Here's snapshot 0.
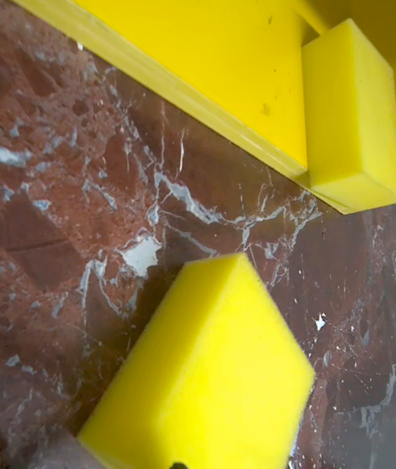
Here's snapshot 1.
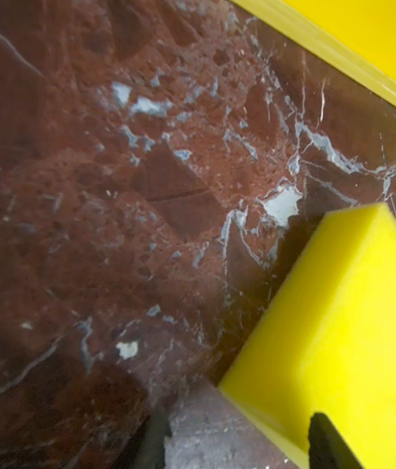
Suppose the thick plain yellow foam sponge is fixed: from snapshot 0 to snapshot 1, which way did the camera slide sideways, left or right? left
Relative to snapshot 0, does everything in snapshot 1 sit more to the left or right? right
